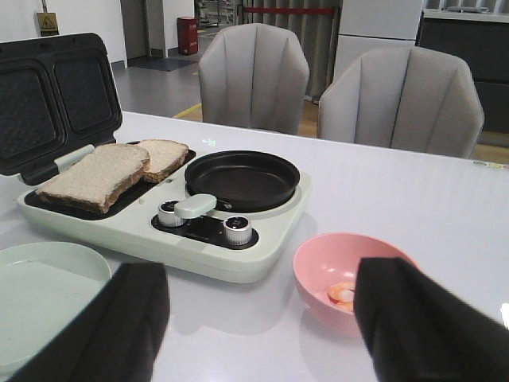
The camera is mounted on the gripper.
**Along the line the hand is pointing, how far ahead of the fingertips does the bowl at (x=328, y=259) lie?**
Approx. 292 mm.

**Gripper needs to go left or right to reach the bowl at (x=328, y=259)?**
I'm going with right.

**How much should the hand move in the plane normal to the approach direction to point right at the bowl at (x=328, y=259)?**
You'd move 81 mm to the right and 169 mm down.

